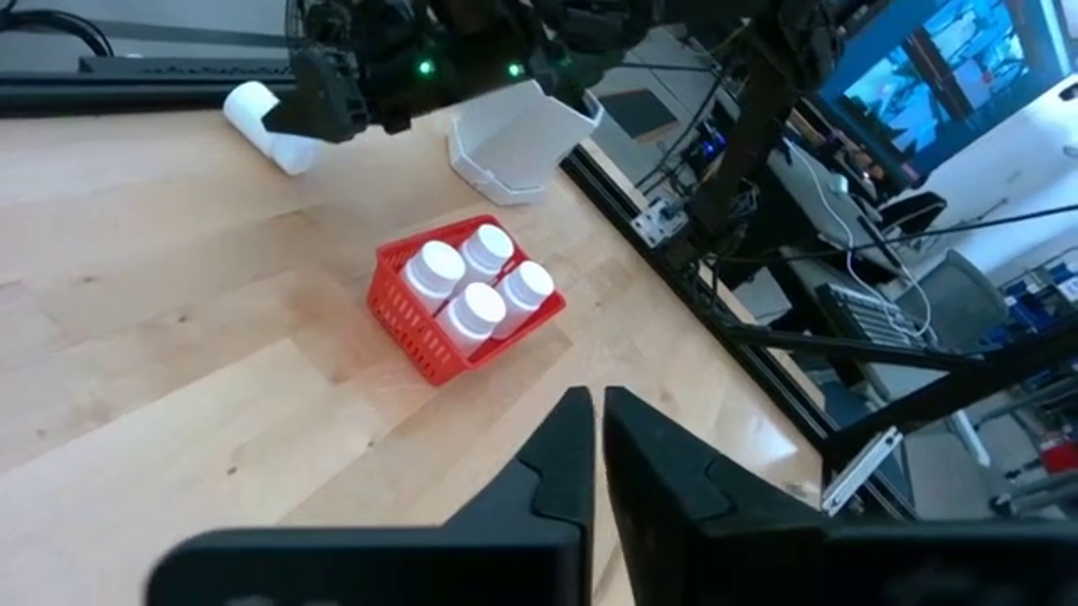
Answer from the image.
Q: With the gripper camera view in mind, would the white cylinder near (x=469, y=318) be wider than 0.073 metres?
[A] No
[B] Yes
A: A
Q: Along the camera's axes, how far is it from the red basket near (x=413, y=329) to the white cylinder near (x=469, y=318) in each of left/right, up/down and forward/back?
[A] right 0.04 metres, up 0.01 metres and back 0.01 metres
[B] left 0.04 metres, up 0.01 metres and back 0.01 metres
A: A
